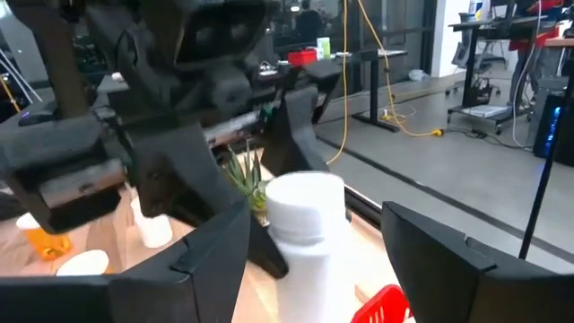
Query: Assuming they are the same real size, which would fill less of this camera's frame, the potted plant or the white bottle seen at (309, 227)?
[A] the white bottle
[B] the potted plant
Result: [B]
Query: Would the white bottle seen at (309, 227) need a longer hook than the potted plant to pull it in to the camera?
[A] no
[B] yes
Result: [A]
